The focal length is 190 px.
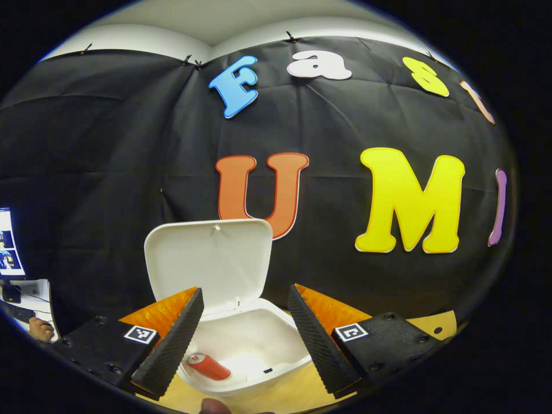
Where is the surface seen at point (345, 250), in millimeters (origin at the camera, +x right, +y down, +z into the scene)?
(193, 132, 463)

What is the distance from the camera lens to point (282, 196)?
0.53 m

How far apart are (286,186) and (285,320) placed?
39.0 cm

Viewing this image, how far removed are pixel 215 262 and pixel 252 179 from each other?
37.7 cm

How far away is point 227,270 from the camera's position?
0.25 meters

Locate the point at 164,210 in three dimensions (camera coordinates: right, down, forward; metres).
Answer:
(-0.450, 0.011, 0.647)

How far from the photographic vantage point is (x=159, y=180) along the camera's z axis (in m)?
0.63

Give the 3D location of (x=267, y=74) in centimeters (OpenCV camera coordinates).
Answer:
(-0.8, -56.4, 52.2)

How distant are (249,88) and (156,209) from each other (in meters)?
0.65

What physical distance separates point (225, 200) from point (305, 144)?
329 millimetres

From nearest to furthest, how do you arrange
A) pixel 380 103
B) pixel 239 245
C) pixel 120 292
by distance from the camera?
pixel 239 245
pixel 380 103
pixel 120 292

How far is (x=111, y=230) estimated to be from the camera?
48.4cm

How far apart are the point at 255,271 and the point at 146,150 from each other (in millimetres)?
670

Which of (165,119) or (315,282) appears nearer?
(315,282)

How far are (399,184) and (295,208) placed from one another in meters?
0.30

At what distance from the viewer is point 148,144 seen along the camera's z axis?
57.0 cm

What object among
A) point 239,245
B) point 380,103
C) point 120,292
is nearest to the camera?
point 239,245

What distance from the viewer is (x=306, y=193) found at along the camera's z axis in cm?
50.4

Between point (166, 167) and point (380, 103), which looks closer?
point (380, 103)

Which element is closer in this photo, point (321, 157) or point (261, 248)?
point (261, 248)

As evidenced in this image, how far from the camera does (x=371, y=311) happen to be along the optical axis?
1.456ft

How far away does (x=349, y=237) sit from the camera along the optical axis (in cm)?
45.9

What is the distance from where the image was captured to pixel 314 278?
1.632 ft
